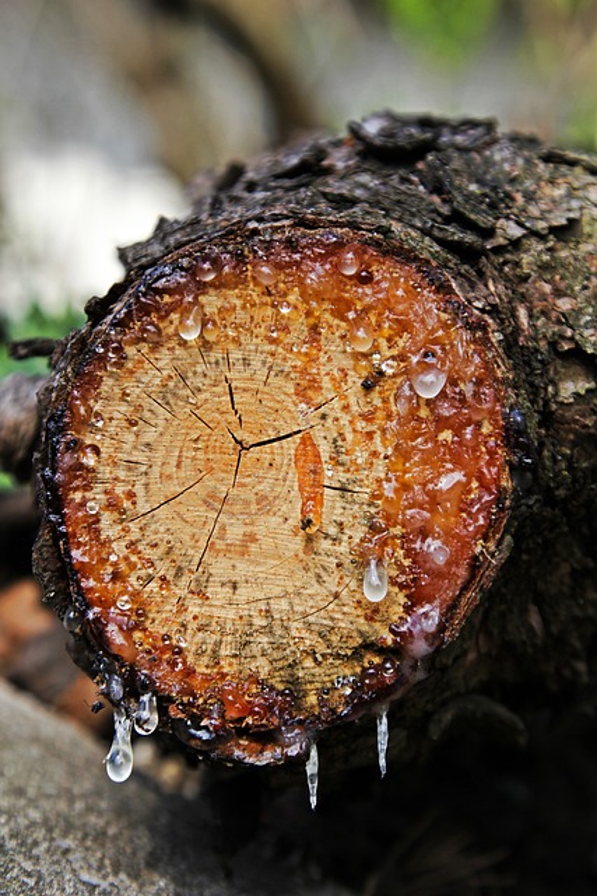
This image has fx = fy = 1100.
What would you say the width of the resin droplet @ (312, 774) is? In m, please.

0.003 meters

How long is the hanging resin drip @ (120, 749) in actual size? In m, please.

0.019 meters

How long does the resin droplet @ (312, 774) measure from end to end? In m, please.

0.016 meters

